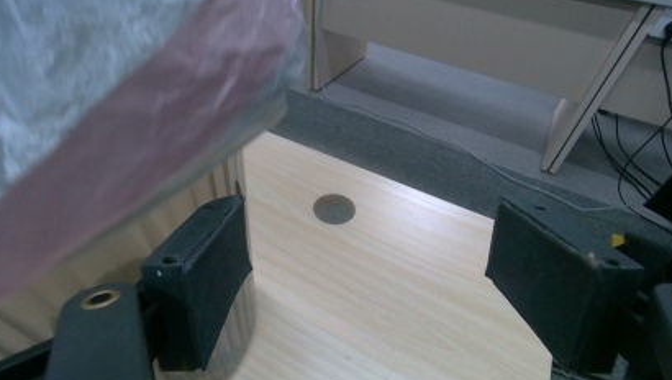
closer to camera: point (625,48) or point (479,122)? Reply in plain English. Point (625,48) is closer to the camera.
distance camera point (461,99)
No need to be exact. Reply in plain English. Around 1.9 meters.
Which one is deeper in the image, point (315,71) or point (482,354)? Reply in plain English. It would be point (315,71).
